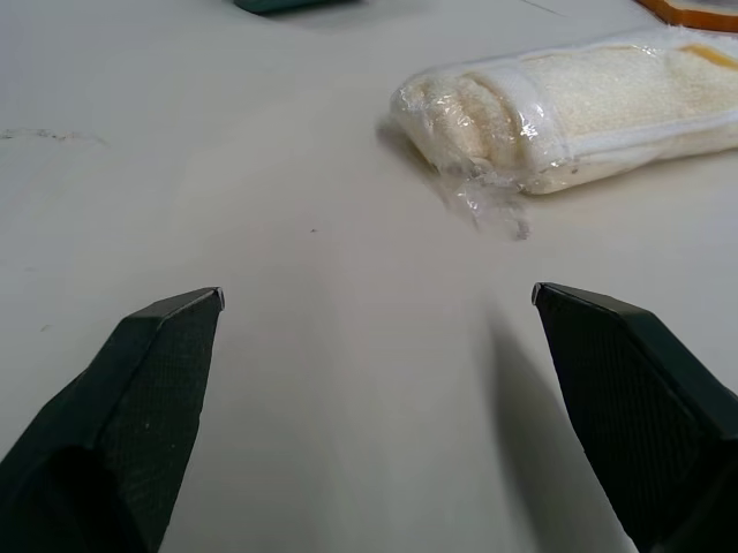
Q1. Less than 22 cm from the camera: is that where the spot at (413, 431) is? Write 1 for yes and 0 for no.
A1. 1

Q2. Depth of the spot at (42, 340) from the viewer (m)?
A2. About 0.112 m.

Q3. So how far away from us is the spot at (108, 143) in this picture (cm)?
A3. About 18.2 cm.

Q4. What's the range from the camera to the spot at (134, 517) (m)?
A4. About 0.061 m.

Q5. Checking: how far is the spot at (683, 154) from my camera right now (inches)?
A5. About 6.6 in.

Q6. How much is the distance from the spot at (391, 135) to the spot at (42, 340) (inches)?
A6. About 5.5 in.

